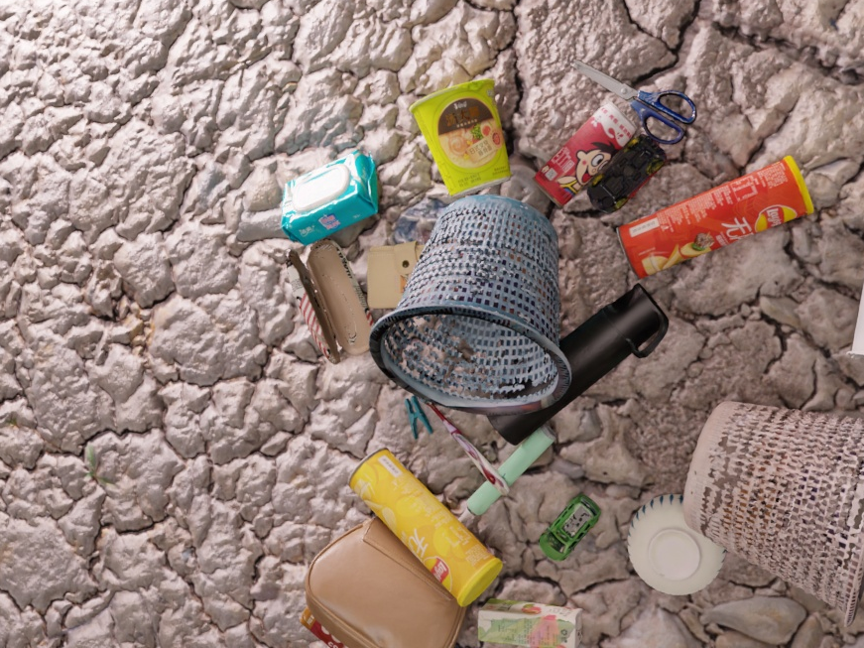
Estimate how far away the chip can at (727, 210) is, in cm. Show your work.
Edge pixels: (626, 256), (805, 182)
Real size parallel to the image plane: about 22.5 cm
Size in pixels = sqrt((805 - 626)^2 + (256 - 182)^2) = 194 px
Focal length: about 910 px
Depth = focal length * real size / size in pixels = 910 * 22.5 / 194 = 105.5 cm
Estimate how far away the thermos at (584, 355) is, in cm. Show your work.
Edge pixels: (490, 423), (660, 307)
Real size parallel to the image plane: about 24.7 cm
Size in pixels = sqrt((660 - 490)^2 + (423 - 307)^2) = 206 px
Depth = focal length * real size / size in pixels = 910 * 24.7 / 206 = 109.1 cm
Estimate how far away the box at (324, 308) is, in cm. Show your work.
Edge pixels: (315, 242), (354, 356)
Real size parallel to the image plane: about 15.6 cm
Size in pixels = sqrt((354 - 315)^2 + (356 - 242)^2) = 120 px
Depth = focal length * real size / size in pixels = 910 * 15.6 / 120 = 118.3 cm
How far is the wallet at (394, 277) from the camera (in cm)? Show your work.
Edge pixels: (393, 244), (393, 308)
Real size parallel to the image plane: about 8.3 cm
Size in pixels = 308 - 244 = 64 px
Depth = focal length * real size / size in pixels = 910 * 8.3 / 64 = 118.0 cm
